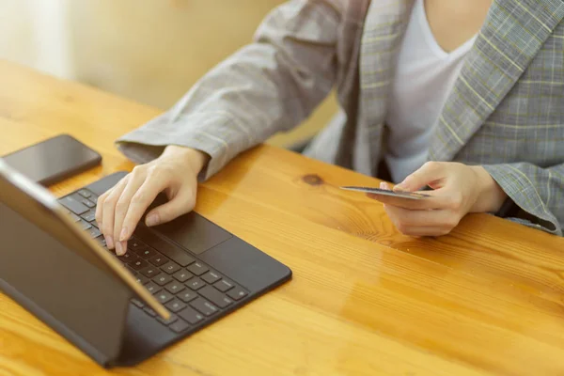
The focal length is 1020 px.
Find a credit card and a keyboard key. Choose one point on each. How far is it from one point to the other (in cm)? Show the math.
Credit card: pixel (386, 192), depth ~ 88.7 cm
Keyboard key: pixel (164, 246), depth ~ 89.9 cm
Difference in the image plane ~ 19.9 cm
Depth difference = 89.9 - 88.7 = 1.2 cm
Distance = sqrt(difference in the image plane**2 + depth difference**2) = sqrt(19.9**2 + 1.2**2) = 19.9 cm
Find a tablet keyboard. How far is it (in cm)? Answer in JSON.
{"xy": [164, 270], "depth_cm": 86.7}
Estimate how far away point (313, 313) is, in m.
0.846
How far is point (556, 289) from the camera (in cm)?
89.9
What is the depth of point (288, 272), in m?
0.881
